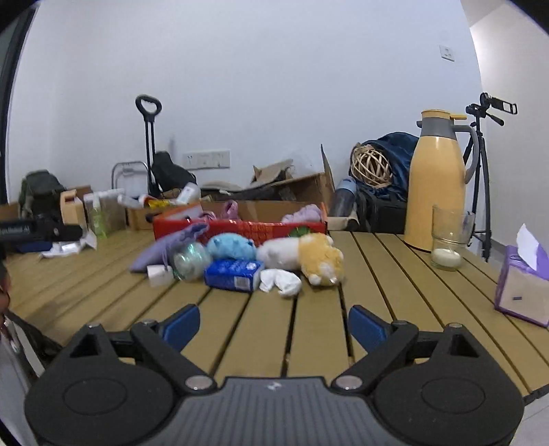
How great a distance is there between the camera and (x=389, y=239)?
0.55 m

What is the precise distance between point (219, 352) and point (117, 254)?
39.0cm

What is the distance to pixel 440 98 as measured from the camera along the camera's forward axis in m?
0.92

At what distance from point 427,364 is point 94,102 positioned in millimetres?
1877

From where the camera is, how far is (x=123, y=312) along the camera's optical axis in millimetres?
270

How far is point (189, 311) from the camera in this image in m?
0.12

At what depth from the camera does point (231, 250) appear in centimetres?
36.5

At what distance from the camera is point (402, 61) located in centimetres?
89.3

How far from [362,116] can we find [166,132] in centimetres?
99.0

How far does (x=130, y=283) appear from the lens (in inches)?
13.58

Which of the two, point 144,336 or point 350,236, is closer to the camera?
point 144,336

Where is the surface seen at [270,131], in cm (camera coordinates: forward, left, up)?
(110.8, 2.6, 54.2)

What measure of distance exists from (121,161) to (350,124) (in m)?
1.26

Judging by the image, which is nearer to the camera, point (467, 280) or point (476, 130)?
point (467, 280)

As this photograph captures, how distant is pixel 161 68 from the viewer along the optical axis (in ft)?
3.43

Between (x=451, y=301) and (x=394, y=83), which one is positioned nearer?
(x=451, y=301)

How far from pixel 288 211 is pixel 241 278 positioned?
0.34 metres

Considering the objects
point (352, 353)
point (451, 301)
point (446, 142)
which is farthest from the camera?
point (446, 142)

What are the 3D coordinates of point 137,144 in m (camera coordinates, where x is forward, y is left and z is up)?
(1.193, 0.775, 0.578)

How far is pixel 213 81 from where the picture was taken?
3.465ft

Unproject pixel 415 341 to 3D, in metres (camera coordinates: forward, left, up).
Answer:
(0.079, -0.051, -0.034)

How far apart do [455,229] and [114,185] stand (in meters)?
1.61

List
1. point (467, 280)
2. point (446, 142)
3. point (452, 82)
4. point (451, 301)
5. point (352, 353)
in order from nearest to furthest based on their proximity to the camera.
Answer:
point (352, 353), point (451, 301), point (467, 280), point (446, 142), point (452, 82)
